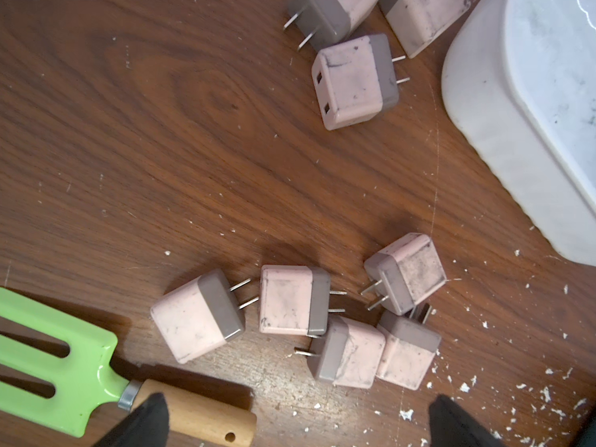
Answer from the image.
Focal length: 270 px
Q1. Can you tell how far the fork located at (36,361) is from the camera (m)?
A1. 0.156 metres

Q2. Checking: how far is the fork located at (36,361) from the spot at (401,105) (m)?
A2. 0.291 metres

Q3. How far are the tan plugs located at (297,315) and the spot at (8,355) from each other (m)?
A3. 0.175 metres

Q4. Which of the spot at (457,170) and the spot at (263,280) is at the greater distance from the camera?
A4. The spot at (457,170)

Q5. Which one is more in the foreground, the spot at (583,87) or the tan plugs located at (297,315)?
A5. The tan plugs located at (297,315)

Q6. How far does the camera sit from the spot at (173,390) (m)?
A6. 0.170 metres

